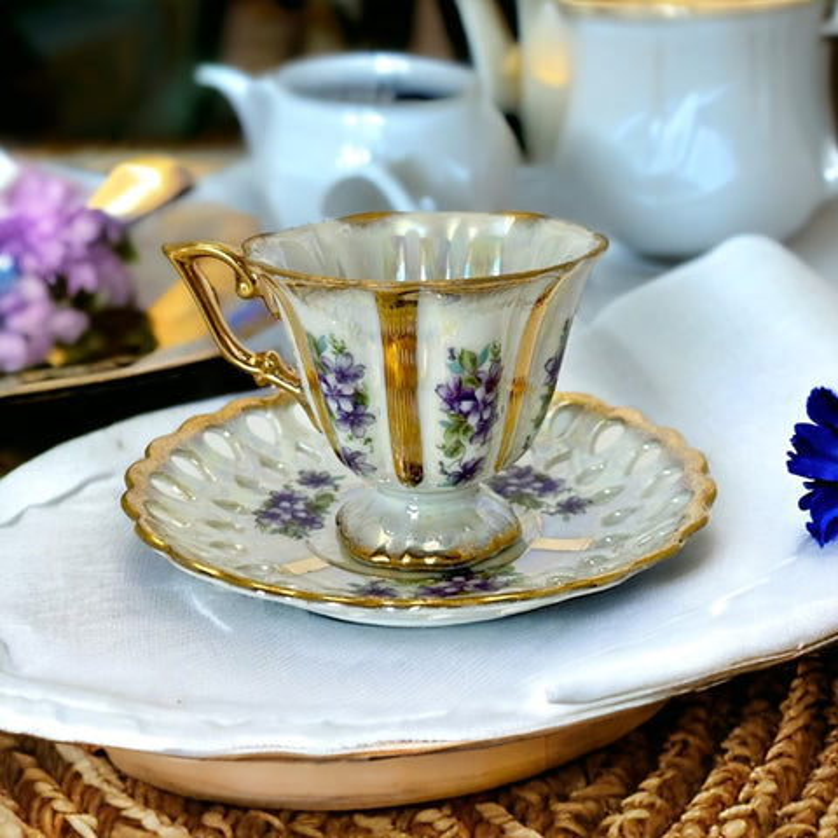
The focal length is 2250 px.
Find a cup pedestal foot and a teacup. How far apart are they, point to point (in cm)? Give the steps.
Cup pedestal foot: pixel (426, 528), depth ~ 56.0 cm
Teacup: pixel (412, 360), depth ~ 53.6 cm
Gap in the image plane ~ 4.1 cm
Depth gap = 56.0 - 53.6 = 2.4 cm
Straight-line distance = sqrt(gap in the image plane**2 + depth gap**2) = sqrt(4.1**2 + 2.4**2) = 4.8 cm
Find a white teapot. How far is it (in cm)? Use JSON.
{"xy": [370, 137], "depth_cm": 77.2}
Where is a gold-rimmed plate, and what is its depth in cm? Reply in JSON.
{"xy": [295, 489], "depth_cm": 59.6}
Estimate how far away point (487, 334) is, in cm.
53.4
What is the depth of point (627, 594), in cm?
53.8
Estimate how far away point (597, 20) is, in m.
0.775
